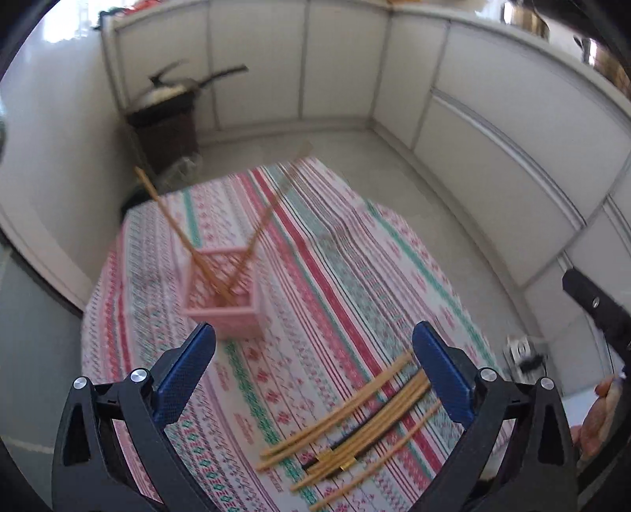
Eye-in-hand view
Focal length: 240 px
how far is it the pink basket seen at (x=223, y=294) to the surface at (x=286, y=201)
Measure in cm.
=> 23.4 cm.
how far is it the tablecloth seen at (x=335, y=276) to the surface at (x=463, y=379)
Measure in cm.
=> 29.0 cm.
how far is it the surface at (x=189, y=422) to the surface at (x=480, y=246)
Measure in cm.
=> 94.9 cm.
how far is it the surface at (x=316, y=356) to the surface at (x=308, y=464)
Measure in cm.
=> 14.1 cm.
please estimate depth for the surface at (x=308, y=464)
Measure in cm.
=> 20.2 cm.
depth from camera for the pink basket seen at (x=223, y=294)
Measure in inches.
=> 9.7 in.
